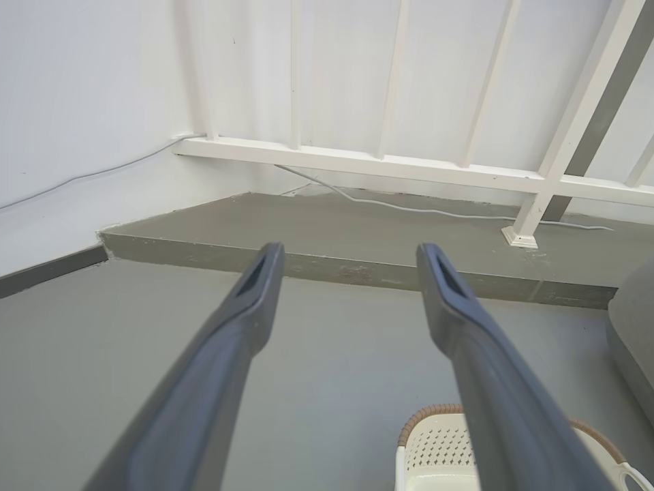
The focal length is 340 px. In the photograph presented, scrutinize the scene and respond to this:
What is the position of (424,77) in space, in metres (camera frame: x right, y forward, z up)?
(0.266, 0.879, 0.459)

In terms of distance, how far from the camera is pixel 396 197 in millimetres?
1016

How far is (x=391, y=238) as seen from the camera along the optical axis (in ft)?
2.793

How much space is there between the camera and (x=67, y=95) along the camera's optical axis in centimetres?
61.6

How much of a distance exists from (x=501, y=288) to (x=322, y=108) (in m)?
0.687

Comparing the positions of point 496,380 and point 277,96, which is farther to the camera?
point 277,96

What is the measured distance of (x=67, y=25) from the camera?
559 mm

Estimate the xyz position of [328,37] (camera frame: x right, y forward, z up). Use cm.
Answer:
(0.4, 84.8, 54.6)

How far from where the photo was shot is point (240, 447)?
1.726 feet

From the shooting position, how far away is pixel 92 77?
24.55 inches

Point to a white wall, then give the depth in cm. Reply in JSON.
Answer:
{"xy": [5, 102], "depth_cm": 57.0}

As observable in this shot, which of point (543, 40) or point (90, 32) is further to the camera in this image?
point (543, 40)

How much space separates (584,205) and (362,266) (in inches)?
30.27

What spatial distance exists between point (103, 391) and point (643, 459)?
3.013ft

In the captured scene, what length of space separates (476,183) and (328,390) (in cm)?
55.8

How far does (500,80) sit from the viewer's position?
0.848m

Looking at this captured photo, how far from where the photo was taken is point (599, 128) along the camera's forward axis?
85.4 cm
